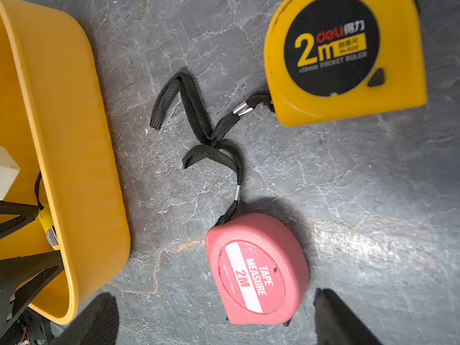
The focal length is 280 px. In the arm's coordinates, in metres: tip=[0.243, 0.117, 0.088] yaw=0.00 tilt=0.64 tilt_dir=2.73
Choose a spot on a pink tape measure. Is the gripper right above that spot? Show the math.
Pink tape measure: pixel (256, 258)
Going straight down, the gripper lands at: (296, 221)
Error right in the picture ≈ -0.014 m
Error up in the picture ≈ -0.017 m
Picture right, in the arm's axes = (cos(yaw), sin(yaw)) = (cos(0.00), sin(0.00)) = (1.000, 0.000)
Picture up, in the arm's axes = (-sin(yaw), cos(yaw)) = (0.000, 1.000)
Move = error right · picture right + error up · picture up = -0.014 · (1.000, 0.000) + (-0.017) · (0.000, 1.000) = (-0.014, -0.017) m
New position = tip + move = (0.243, 0.117) + (-0.014, -0.017) = (0.229, 0.100) m
Distance to move = √((-0.014)² + (-0.017)²) = 0.022 m
Lined up (within 0.02 m)? 0.022 ≥ 0.02, so no
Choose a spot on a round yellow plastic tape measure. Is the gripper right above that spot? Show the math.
Round yellow plastic tape measure: pixel (343, 52)
Going straight down, the gripper lands at: (296, 221)
Error right in the picture ≈ 0.022 m
Error up in the picture ≈ 0.083 m
Picture right, in the arm's axes = (cos(yaw), sin(yaw)) = (cos(0.00), sin(0.00)) = (1.000, 0.000)
Picture up, in the arm's axes = (-sin(yaw), cos(yaw)) = (0.000, 1.000)
Move = error right · picture right + error up · picture up = 0.022 · (1.000, 0.000) + 0.083 · (0.000, 1.000) = (0.022, 0.083) m
New position = tip + move = (0.243, 0.117) + (0.022, 0.083) = (0.265, 0.200) m
Distance to move = √(0.022² + 0.083²) = 0.086 m
Lined up (within 0.02 m)? 0.086 ≥ 0.02, so no
